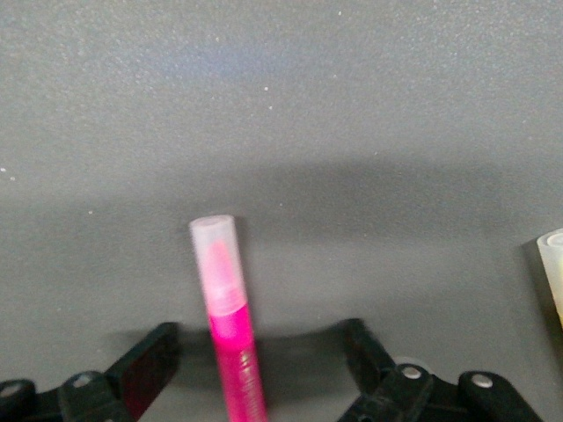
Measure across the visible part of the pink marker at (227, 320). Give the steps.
Actual span ≈ 1.6 cm
Edges: (209, 324), (250, 316)
Span in the image = sqrt((250 - 209)^2 + (324 - 316)^2) = 42 px
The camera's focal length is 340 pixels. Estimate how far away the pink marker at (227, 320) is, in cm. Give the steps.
Distance from the camera = focal length * actual span / span in the image = 340 * 1.6 / 42 = 13.0 cm
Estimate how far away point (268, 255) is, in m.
0.135
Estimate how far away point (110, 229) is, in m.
0.131
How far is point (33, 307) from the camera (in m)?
0.139
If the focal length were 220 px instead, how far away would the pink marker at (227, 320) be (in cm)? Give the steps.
Distance from the camera = focal length * actual span / span in the image = 220 * 1.6 / 42 = 8.4 cm
